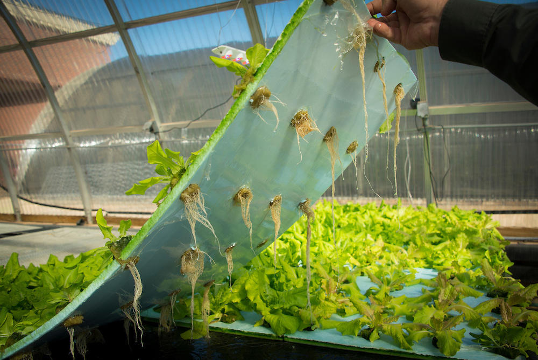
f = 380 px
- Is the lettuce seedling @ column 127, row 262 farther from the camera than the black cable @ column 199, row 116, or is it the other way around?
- the black cable
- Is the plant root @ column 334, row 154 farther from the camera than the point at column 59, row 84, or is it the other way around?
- the point at column 59, row 84
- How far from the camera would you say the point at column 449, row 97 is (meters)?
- 1.720 m
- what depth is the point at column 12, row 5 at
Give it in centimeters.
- 170.8 cm
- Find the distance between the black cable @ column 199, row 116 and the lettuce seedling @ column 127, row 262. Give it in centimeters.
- 138.9 cm
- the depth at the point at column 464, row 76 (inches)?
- 65.9 in
